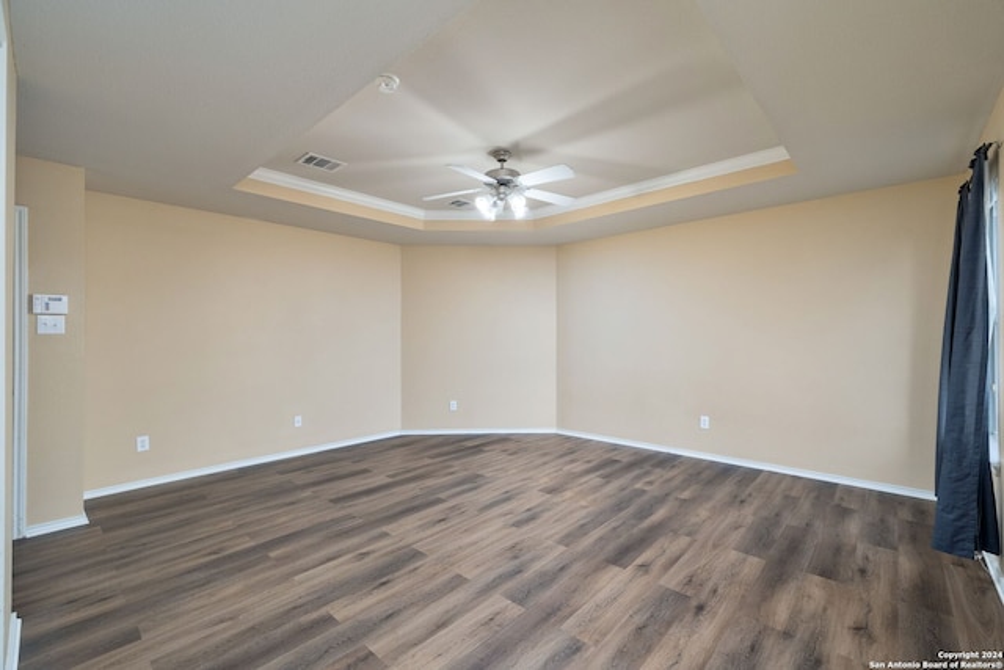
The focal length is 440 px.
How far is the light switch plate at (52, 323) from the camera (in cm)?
292.2
